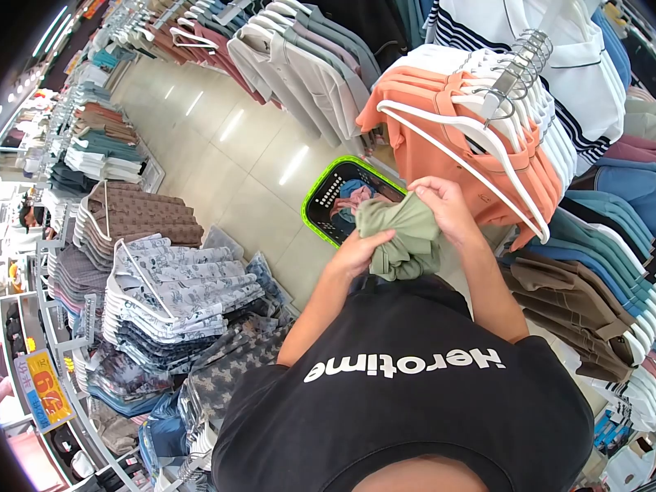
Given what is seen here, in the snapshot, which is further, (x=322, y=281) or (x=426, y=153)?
(x=426, y=153)

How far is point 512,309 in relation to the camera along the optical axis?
0.325 m

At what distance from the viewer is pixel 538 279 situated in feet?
1.505

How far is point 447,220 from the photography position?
355 millimetres

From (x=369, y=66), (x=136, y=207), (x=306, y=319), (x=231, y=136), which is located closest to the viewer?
(x=306, y=319)

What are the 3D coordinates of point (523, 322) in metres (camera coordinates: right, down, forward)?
(0.338, 0.128, 0.323)

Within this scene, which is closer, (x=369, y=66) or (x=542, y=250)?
(x=542, y=250)

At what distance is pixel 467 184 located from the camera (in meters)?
0.518

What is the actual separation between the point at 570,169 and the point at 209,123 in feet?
8.579

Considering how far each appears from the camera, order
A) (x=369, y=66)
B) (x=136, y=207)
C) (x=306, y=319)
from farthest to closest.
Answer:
1. (x=136, y=207)
2. (x=369, y=66)
3. (x=306, y=319)

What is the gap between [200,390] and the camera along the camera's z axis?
53.1cm

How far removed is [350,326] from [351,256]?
12.3cm

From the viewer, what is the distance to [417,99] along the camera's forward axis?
1.224ft

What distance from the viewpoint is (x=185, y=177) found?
2.046 metres

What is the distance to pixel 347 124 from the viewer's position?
656mm

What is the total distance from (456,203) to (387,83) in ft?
0.888

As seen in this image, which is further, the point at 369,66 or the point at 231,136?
the point at 231,136

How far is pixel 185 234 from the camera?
1309 millimetres

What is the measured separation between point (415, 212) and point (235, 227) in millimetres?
1629

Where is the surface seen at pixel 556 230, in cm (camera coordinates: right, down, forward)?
(54.9, -5.1, 42.0)

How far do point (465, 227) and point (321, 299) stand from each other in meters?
0.269

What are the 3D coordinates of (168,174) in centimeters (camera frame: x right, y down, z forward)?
(-171.4, -78.2, 221.6)

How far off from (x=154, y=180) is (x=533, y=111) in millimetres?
2889
